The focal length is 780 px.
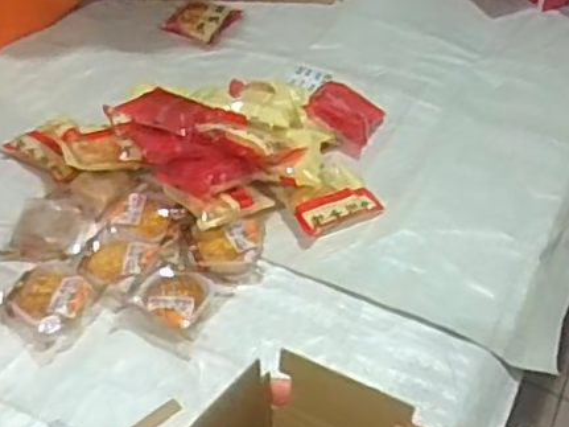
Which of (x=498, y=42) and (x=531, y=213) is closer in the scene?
(x=531, y=213)

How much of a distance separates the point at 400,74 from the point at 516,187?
0.323m

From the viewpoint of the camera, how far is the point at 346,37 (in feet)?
4.844

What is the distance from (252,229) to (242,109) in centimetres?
18.7

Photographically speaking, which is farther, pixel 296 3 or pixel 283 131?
pixel 296 3

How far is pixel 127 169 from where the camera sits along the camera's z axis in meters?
1.115

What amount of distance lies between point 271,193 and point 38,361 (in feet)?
1.237

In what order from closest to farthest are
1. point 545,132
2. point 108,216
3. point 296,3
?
point 108,216 → point 545,132 → point 296,3

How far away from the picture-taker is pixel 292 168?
1.120 m

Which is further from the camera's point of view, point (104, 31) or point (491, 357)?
point (104, 31)

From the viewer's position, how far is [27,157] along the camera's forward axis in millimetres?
1176

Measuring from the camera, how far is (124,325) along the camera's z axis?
0.963 meters

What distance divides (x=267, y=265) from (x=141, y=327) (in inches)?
7.41

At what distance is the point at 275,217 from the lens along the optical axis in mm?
1090

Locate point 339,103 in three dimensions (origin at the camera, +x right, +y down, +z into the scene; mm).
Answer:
(88, -174, 1235)

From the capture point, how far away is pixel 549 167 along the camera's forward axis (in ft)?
4.065

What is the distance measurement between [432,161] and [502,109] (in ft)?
0.791

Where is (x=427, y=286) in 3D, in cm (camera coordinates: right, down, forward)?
(19.2, 9.8, 104.1)

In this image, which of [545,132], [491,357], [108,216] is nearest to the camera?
[491,357]

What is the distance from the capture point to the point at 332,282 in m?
1.061

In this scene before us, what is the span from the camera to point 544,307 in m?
1.038

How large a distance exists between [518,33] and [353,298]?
2.366 ft

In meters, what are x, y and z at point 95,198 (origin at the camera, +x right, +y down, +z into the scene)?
(-0.260, -0.020, 1.087)
